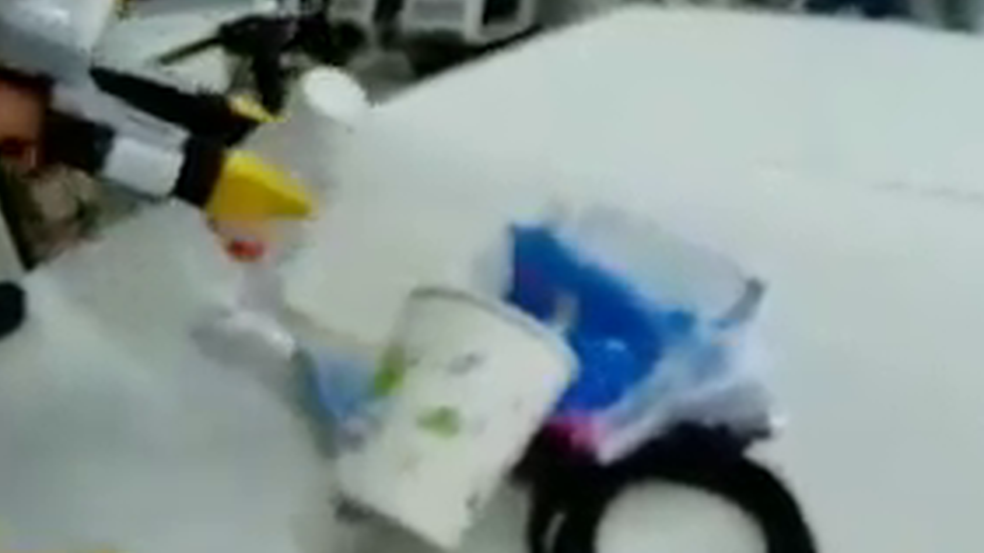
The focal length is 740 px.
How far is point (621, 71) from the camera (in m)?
0.837
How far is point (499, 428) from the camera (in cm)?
24.6
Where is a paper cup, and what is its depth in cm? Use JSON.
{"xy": [477, 372], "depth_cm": 24.6}
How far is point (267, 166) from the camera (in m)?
0.330
